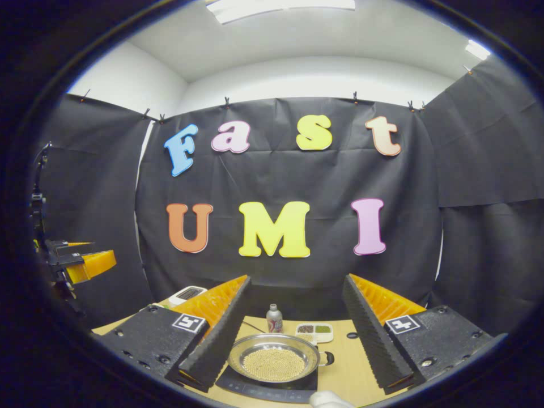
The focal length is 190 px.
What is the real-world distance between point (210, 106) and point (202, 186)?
2.826 feet

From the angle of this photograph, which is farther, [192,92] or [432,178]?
[192,92]

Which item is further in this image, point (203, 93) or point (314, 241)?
point (203, 93)

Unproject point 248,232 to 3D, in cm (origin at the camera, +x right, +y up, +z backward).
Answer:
(-12.0, -16.1, -90.3)

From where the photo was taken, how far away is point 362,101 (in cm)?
95.8

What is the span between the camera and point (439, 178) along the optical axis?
2.182 ft

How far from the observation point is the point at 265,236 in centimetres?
88.2

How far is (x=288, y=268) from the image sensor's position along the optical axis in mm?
826

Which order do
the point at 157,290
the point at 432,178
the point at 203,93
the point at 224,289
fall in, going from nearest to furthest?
the point at 224,289, the point at 432,178, the point at 157,290, the point at 203,93

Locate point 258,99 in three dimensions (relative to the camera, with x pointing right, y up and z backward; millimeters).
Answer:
(-136, 898, -1177)

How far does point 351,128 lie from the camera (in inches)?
36.70

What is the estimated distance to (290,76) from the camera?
120.8cm

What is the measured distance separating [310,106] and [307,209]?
778mm

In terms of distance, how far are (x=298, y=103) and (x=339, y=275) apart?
1198 mm

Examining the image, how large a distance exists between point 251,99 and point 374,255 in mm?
1448

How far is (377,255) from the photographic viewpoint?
732 mm

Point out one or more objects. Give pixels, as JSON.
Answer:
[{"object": "cooktop", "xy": [272, 389]}]

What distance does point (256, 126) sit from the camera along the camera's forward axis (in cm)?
106.0
